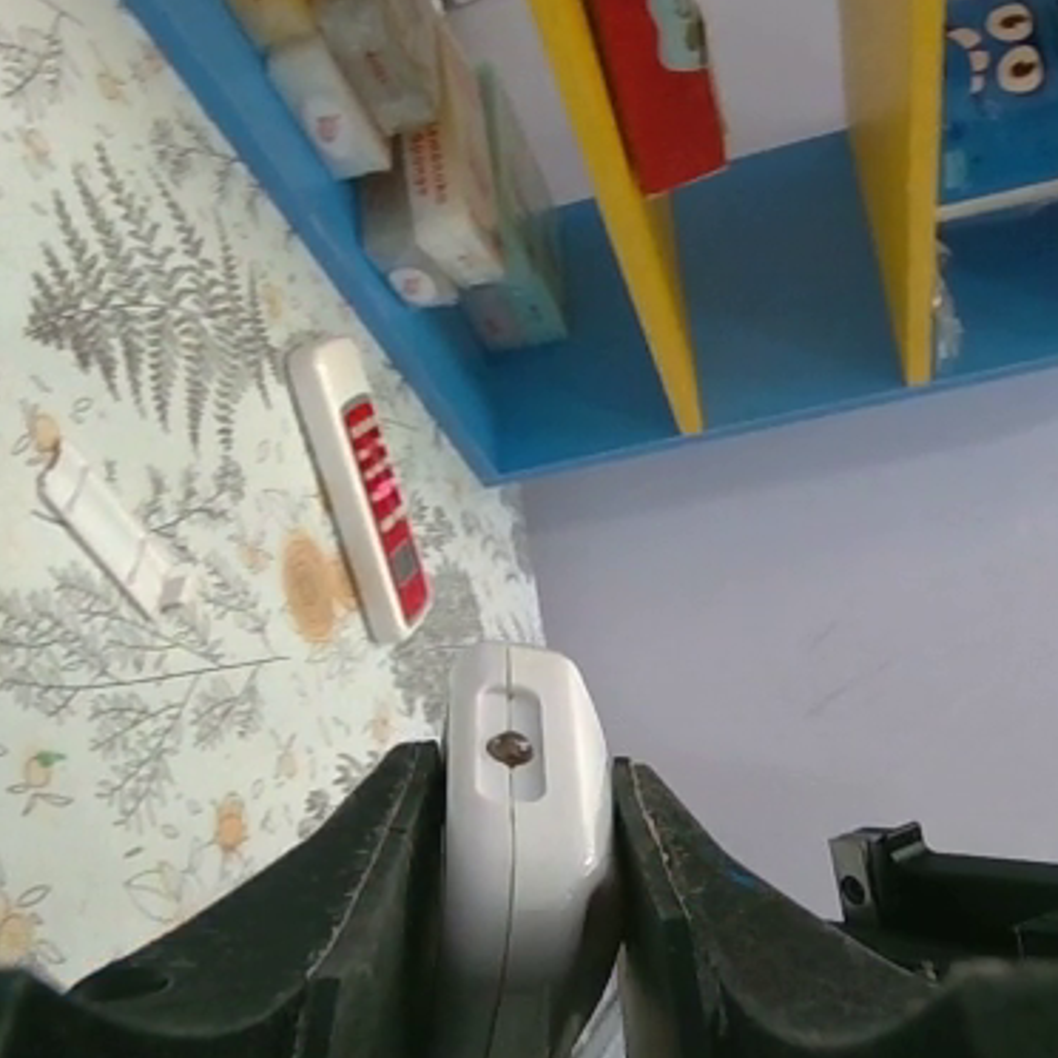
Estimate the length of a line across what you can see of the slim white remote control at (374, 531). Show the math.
Real span ≈ 13.1 cm
Edges: (315, 342), (407, 635)
Apparent span = √((407 - 315)² + (635 - 342)²) = 307 px
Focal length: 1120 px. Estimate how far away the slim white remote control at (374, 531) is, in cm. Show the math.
Distance from the camera = focal length · real span / apparent span = 1120 · 13.1 / 307 = 47.8 cm
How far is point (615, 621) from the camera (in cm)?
84.0
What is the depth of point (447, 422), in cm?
64.8
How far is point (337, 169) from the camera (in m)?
0.503
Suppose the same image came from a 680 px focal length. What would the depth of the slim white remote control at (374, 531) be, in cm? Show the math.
Distance from the camera = focal length · real span / apparent span = 680 · 13.1 / 307 = 29.0 cm
